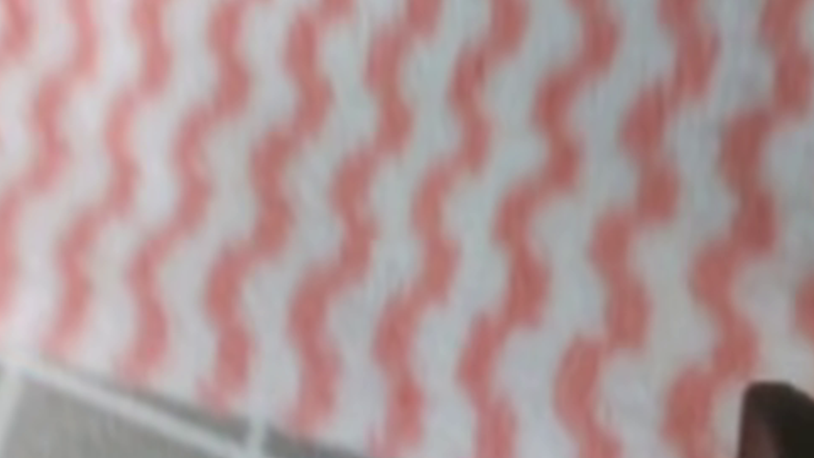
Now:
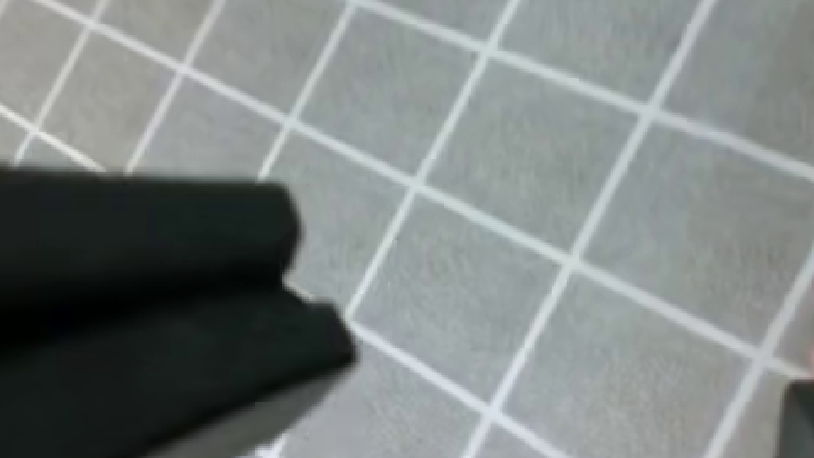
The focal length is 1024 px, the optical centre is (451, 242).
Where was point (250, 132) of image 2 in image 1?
out of view
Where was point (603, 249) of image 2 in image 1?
out of view
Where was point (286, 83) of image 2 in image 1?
out of view
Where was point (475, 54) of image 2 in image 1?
out of view
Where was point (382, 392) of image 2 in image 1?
out of view
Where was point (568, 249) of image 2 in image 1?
out of view
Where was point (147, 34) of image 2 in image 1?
out of view
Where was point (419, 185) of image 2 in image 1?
out of view
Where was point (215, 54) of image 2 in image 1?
out of view
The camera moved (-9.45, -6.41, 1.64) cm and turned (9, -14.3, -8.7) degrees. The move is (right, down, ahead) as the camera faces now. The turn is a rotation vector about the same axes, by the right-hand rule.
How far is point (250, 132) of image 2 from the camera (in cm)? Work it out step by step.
Match in image 1: out of view, so can't triangulate
Estimated depth ~ 27.9 cm
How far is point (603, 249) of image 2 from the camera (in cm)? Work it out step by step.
Match in image 1: out of view, so can't triangulate
Estimated depth ~ 22.2 cm
